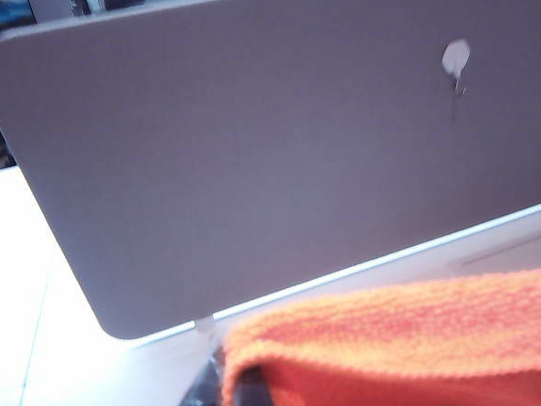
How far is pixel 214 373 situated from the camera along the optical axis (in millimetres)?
86

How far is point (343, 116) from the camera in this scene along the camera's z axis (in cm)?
40.3

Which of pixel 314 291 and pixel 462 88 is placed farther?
pixel 314 291

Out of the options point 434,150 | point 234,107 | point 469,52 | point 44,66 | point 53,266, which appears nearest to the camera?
point 44,66

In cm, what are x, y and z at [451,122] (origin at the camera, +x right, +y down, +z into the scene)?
(19.5, -8.7, 44.7)

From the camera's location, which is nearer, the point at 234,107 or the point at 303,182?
the point at 234,107

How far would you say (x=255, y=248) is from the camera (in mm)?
446

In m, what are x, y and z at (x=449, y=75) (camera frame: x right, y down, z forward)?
(0.180, -0.129, 0.419)

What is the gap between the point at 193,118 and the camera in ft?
1.178

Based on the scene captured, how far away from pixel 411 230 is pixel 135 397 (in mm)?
357

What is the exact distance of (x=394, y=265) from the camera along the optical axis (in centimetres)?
53.1

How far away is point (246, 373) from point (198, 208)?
0.324 meters

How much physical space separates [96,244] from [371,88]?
0.979ft

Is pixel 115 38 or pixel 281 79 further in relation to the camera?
pixel 281 79

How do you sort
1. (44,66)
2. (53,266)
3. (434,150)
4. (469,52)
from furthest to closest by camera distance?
1. (53,266)
2. (434,150)
3. (469,52)
4. (44,66)

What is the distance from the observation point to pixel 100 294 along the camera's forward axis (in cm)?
41.4

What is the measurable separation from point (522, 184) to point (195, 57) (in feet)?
1.429

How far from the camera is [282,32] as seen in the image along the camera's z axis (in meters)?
0.349

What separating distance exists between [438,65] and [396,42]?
56 mm

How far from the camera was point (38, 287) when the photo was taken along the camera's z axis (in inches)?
23.38

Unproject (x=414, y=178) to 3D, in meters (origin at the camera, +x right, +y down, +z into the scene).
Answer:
(0.162, -0.027, 0.468)

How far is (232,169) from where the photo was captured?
1.291ft

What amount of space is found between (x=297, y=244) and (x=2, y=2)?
356.6 cm
